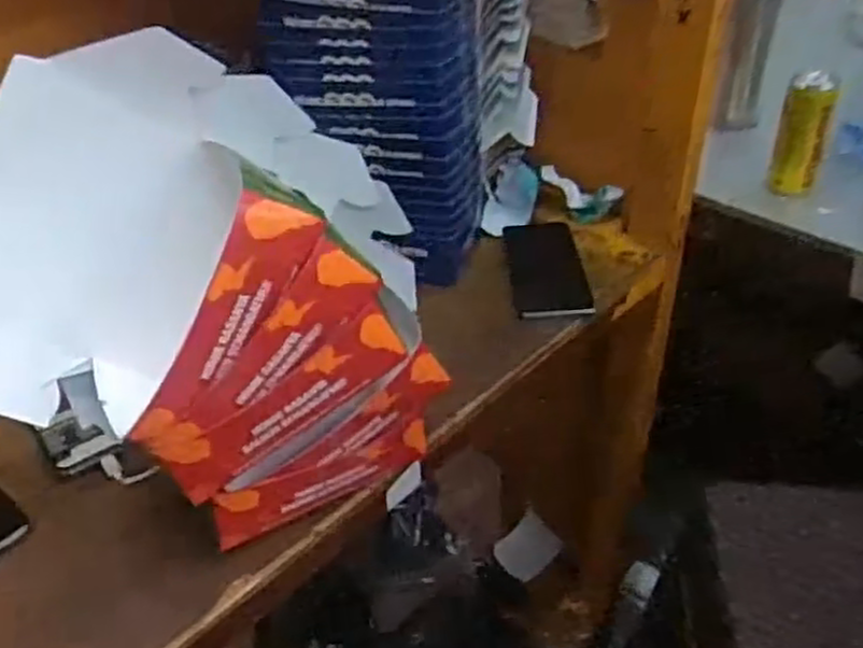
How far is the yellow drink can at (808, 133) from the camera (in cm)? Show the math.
Endpoints: (818, 70), (788, 196)
True size ~ 14.7 cm
Size in the image = sqrt((818 - 788)**2 + (196 - 70)**2) = 130 px
Focal length ~ 820 px
Depth = focal length * true size / size in the image = 820 * 14.7 / 130 = 92.7 cm
